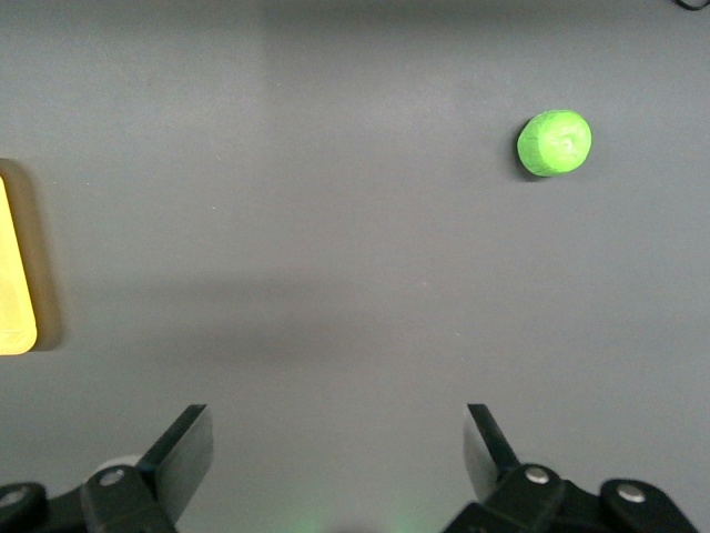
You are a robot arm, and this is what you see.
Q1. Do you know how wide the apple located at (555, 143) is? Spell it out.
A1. Three inches.

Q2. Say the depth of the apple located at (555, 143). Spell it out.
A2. Eighteen inches.

